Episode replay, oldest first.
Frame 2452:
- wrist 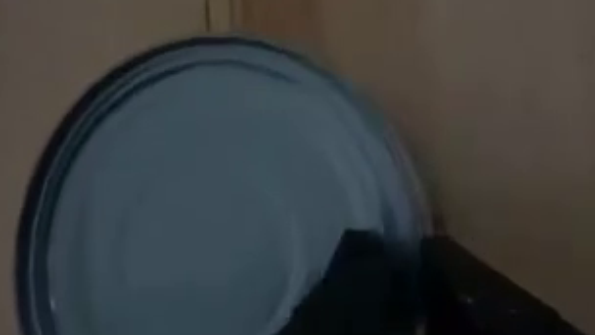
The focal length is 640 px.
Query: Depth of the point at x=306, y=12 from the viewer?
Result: About 6 inches.
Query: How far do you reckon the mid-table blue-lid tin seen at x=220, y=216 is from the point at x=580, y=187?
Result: Roughly 3 inches.
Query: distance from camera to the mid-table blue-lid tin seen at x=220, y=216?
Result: The mid-table blue-lid tin seen at x=220, y=216 sits about 5 inches away.
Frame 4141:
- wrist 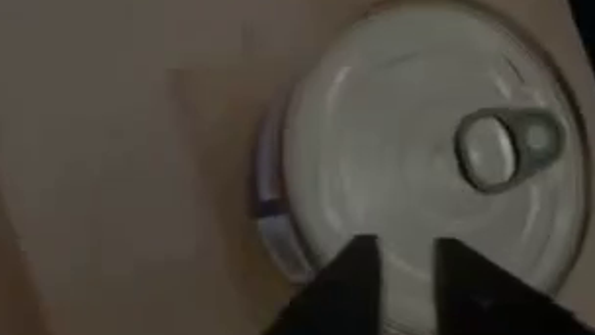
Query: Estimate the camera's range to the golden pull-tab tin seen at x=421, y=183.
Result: About 6 inches from the camera.
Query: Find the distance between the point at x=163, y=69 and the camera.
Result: The point at x=163, y=69 sits about 7 inches away.
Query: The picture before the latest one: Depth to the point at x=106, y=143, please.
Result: I'd estimate 5 inches.
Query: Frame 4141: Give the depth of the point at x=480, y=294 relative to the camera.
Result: Roughly 3 inches.
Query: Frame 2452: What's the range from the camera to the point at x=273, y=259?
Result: I'd estimate 5 inches.
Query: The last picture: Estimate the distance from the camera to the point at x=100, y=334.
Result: Somewhere near 6 inches.
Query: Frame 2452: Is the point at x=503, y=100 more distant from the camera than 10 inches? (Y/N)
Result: N
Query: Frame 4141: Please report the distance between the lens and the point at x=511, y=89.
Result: The depth is 6 inches.
